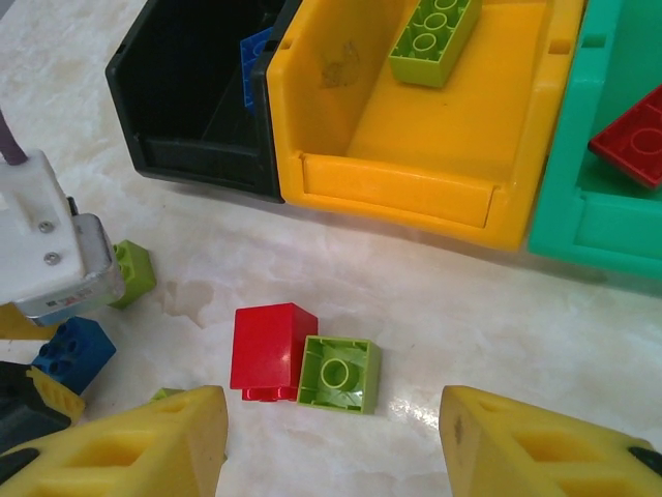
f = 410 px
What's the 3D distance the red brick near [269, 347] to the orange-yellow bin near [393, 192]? 9.2 cm
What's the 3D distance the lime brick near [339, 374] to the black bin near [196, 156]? 15.1 cm
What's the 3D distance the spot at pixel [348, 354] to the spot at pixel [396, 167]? 9.1 cm
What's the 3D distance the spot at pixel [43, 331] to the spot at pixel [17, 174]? 12.3 cm
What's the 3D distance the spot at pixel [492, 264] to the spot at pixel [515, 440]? 14.3 cm
